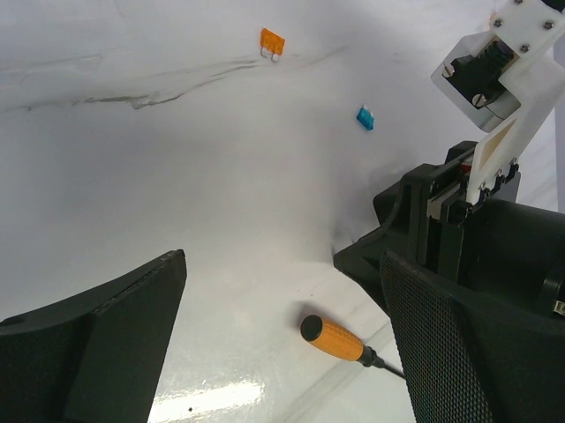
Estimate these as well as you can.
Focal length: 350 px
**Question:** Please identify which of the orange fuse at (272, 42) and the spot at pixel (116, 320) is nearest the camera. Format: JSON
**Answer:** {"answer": "spot at pixel (116, 320)"}

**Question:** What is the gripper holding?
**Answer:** The gripper isn't holding anything.

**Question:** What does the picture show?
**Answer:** A white marbled surface holds a small orange fuse, a small blue piece and an orange-handled screwdriver, with black gripper fingers at the bottom and black and white robot hardware on the right.

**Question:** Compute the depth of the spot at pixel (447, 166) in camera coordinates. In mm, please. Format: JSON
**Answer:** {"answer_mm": 182}

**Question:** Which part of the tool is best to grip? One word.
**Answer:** Handle

